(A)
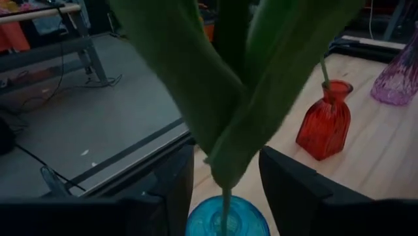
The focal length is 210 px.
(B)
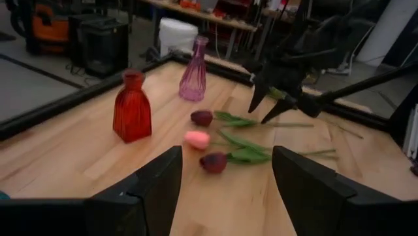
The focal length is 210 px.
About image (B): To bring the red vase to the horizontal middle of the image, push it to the right.
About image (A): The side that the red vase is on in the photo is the right.
